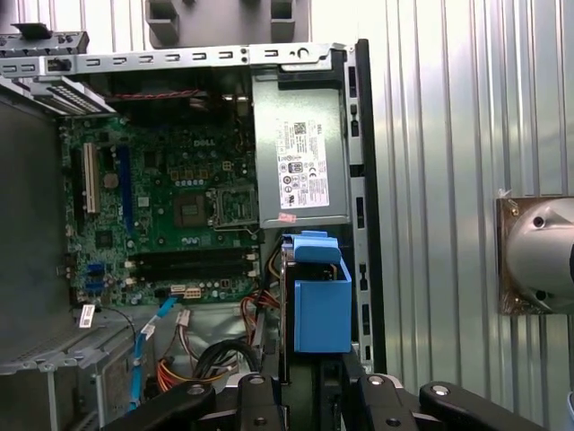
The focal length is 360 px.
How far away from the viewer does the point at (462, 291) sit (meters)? roughly 0.476 m
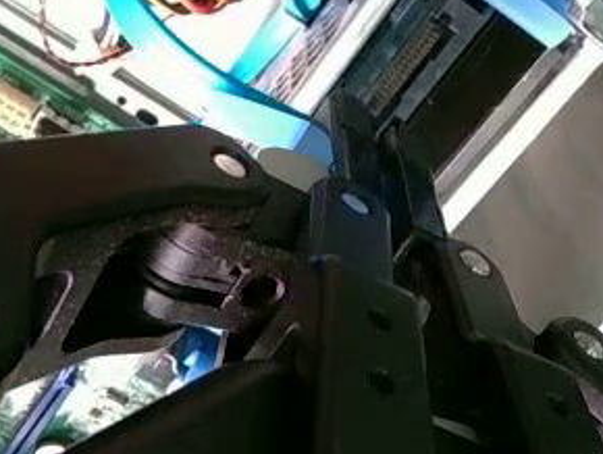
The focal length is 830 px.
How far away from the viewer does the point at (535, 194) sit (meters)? roughly 0.275 m
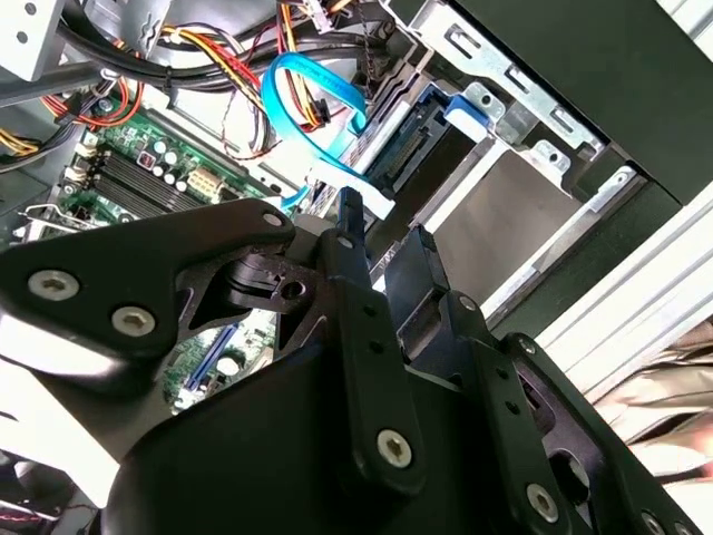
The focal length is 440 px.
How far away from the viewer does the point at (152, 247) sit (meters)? roughly 0.081 m
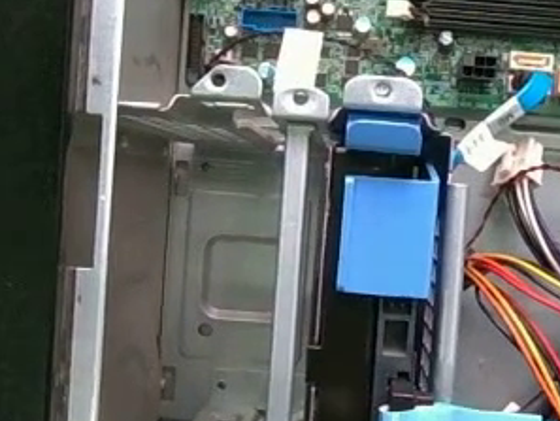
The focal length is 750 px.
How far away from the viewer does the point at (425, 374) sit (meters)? roughly 0.170 m
